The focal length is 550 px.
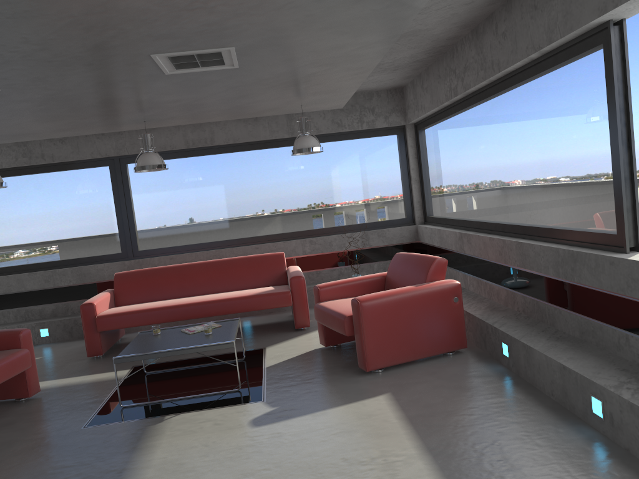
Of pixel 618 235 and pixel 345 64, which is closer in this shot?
pixel 618 235

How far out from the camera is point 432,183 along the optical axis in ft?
25.9

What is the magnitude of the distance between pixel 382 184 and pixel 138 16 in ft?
18.7

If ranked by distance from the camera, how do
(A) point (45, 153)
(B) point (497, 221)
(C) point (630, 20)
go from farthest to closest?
(C) point (630, 20) → (A) point (45, 153) → (B) point (497, 221)

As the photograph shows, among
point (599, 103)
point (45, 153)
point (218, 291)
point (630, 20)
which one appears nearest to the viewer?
point (599, 103)

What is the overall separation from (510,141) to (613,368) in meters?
2.52

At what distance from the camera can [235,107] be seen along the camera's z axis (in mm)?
6097

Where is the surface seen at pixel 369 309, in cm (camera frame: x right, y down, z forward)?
(42, 59, 467)

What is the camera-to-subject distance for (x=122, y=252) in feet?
26.2

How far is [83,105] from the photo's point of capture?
508 cm

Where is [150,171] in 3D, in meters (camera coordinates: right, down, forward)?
(-1.99, -0.80, 6.49)

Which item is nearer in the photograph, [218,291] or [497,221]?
[497,221]

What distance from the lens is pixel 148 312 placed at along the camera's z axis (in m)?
6.31

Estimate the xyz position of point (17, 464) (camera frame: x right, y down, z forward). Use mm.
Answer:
(-2047, 1531, 3755)

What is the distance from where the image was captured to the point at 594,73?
151 inches

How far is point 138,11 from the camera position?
290cm

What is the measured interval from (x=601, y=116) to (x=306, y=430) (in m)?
2.96

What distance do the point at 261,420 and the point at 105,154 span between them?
521 centimetres

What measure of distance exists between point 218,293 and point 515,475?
4.69 meters

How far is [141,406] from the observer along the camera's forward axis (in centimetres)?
462

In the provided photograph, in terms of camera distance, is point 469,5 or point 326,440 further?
point 469,5

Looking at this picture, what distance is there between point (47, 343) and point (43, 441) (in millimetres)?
3816

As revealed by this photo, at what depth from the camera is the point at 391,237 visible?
8.24 metres
